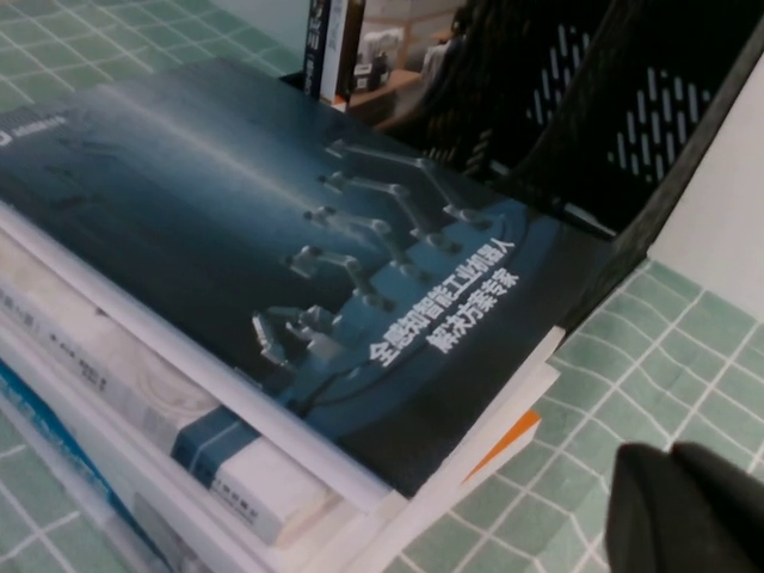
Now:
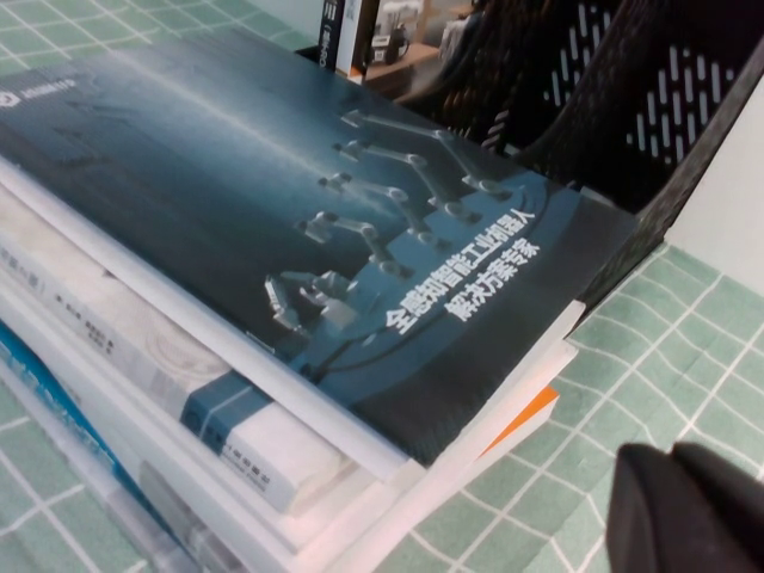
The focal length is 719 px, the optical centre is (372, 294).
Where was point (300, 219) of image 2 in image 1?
[285, 253]
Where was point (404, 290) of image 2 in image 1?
[387, 323]
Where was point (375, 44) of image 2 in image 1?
[357, 73]
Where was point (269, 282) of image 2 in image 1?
[256, 317]
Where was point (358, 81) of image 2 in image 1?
[342, 109]
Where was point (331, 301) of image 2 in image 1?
[316, 335]
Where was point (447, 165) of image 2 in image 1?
[428, 194]
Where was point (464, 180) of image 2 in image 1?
[446, 210]
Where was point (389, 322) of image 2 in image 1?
[373, 356]
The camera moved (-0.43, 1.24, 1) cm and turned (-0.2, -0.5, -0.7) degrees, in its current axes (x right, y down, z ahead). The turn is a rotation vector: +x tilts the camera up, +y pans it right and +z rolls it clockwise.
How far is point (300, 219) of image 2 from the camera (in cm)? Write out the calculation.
Same point in image 1: (285, 253)
Lens distortion: small
Corrected for the turn = (285, 253) rotated by (0.2, 0.5, 0.7) degrees = (292, 250)
Shift in y = 250 - 219 = 31 px
Pixels from centre = 250 - 294 = -44 px
Depth = (focal length · move down - pixels from centre · move ahead) / shift = (719 · 1.24 - (-44) · 1) / 31 = (891.56 - (-44)) / 31 = 935.56 / 31 = 30.2 cm
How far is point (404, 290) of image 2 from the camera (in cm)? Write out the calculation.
Same point in image 1: (387, 323)
Lens distortion: small
Corrected for the turn = (387, 323) rotated by (0.2, 0.5, 0.7) degrees = (393, 321)
Shift in y = 321 - 290 = 31 px
Pixels from centre = 321 - 294 = 27 px
Depth = (focal length · move down - pixels from centre · move ahead) / shift = (719 · 1.24 - 27 · 1) / 31 = (891.56 - 27) / 31 = 864.56 / 31 = 27.9 cm
